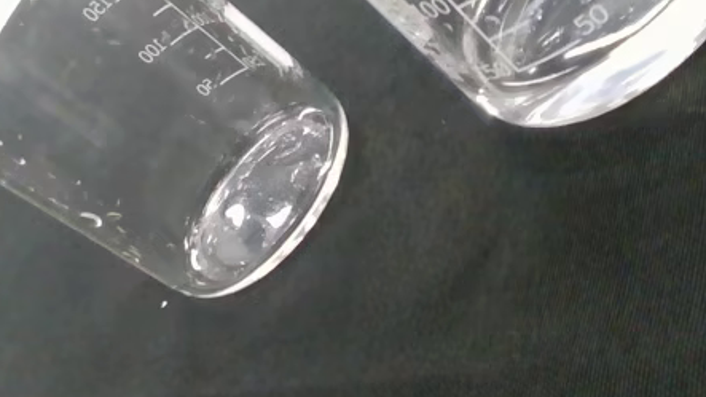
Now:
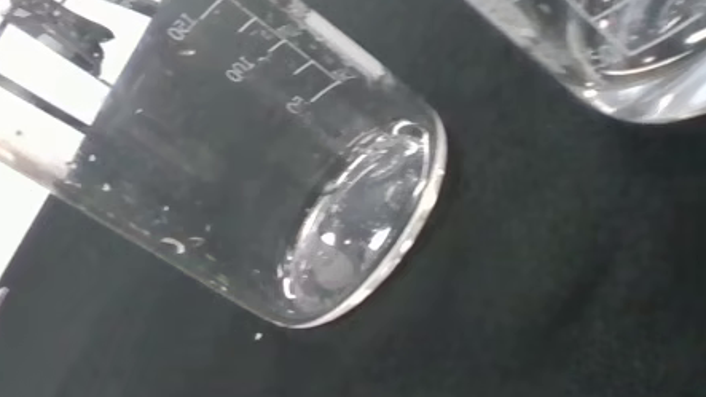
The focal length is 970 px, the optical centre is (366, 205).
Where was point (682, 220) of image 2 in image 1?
[555, 213]
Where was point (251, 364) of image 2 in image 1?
[158, 329]
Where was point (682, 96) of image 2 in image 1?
[558, 105]
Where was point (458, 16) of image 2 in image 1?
[359, 11]
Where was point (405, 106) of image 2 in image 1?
[311, 94]
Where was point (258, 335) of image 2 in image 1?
[164, 303]
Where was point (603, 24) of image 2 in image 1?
[497, 44]
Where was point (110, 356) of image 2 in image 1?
[5, 319]
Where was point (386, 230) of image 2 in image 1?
[288, 208]
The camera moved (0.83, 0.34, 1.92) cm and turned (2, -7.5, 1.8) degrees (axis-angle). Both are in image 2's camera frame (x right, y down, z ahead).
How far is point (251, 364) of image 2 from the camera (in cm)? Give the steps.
Match in image 1: (158, 329)
Lens distortion: small
Without the rotation = (158, 329) rotated by (-2, 7.5, -1.8) degrees = (292, 365)
Parallax in x = 292 - 251 = 41 px
Pixels from centre = 292 - 366 = -74 px
Depth = (focal length × move right - pixels from centre × move ahead) / parallax = (970 × 0.83 - (-74) × 1.92) / 41 = (805.1 - (-142.08)) / 41 = 947.18 / 41 = 23.1 cm
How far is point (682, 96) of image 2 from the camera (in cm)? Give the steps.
Match in image 1: (558, 105)
Lens distortion: small
Without the rotation = (558, 105) rotated by (-2, 7.5, -1.8) degrees = (691, 128)
Parallax in y = 128 - 96 = 32 px
Pixels from centre = 128 - 205 = -77 px
Depth = (focal length × move down - pixels from centre × move ahead) / parallax = (970 × 0.34 - (-77) × 1.92) / 32 = (329.8 - (-147.84)) / 32 = 477.64 / 32 = 14.9 cm
